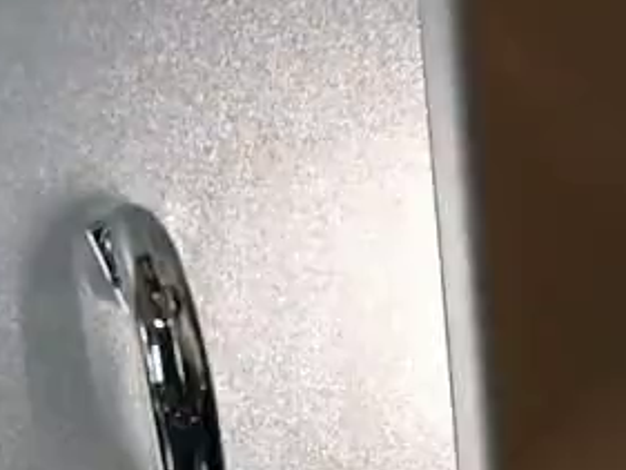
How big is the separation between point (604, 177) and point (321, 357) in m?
0.19

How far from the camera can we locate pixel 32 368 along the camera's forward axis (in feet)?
0.62

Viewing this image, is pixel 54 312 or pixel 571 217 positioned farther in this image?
pixel 571 217

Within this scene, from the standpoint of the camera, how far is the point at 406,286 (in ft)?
0.62

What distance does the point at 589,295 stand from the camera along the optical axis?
347 mm

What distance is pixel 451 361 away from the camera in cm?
19.3

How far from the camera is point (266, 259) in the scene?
0.19 meters

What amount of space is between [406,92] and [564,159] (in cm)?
17.6

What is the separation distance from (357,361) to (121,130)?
0.07m

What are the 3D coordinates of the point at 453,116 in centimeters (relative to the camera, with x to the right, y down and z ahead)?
(2.9, -2.4, 18.5)

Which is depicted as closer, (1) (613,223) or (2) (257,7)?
(2) (257,7)

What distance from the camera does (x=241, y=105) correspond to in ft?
0.59

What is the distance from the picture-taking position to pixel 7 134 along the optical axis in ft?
0.56

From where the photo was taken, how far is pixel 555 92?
336 mm

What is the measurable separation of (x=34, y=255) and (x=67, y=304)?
0.044 feet

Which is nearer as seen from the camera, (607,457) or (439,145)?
(439,145)

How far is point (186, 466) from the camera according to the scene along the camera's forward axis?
14.0 centimetres

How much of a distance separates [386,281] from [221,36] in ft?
0.20

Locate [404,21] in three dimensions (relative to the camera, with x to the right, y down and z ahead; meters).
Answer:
(0.018, -0.042, 0.177)

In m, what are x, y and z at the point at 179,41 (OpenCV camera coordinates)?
(-0.026, -0.037, 0.173)
